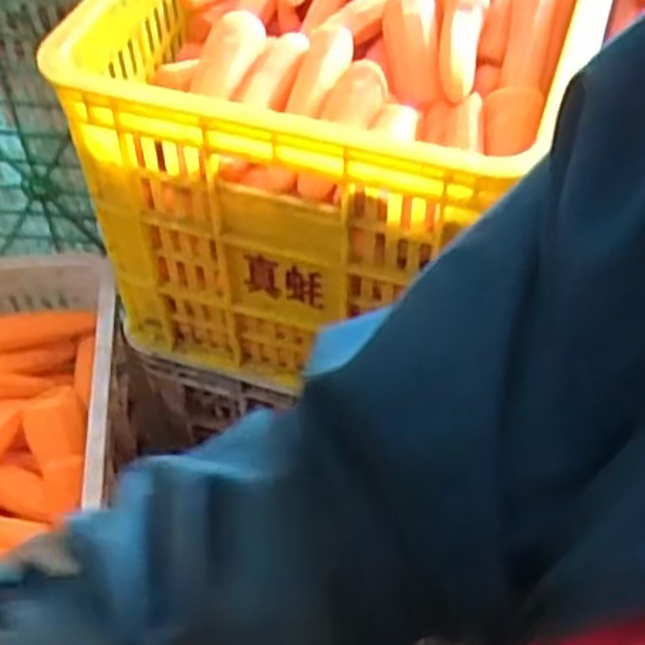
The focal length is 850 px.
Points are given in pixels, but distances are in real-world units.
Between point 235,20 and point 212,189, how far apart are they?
5.91 inches

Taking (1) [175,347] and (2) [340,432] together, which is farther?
(1) [175,347]

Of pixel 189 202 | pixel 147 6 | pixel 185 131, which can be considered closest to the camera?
pixel 185 131

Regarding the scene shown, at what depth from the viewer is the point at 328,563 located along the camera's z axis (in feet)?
0.941

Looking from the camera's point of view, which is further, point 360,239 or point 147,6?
point 147,6

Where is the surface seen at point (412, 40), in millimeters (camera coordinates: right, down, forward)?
(73, -226, 688)

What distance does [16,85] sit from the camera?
90.2cm

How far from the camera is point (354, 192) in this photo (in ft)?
1.892

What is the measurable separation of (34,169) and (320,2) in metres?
0.428

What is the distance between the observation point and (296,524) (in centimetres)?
28.7

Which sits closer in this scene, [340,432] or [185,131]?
[340,432]

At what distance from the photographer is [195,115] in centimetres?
55.2

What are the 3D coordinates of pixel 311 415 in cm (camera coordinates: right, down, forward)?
(-0.4, 3.3, 29.8)

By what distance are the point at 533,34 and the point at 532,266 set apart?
1.569 feet

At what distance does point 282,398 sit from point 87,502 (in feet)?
0.636

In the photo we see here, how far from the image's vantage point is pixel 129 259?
2.366ft

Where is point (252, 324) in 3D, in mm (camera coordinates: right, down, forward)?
(-59, 2, 725)

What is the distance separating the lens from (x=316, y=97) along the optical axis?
638mm

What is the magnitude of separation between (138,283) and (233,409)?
0.157 m

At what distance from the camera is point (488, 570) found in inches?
11.52

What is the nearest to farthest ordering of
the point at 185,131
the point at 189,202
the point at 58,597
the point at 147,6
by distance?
the point at 58,597 → the point at 185,131 → the point at 189,202 → the point at 147,6

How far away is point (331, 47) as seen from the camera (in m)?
0.656

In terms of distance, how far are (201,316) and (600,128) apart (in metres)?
0.545
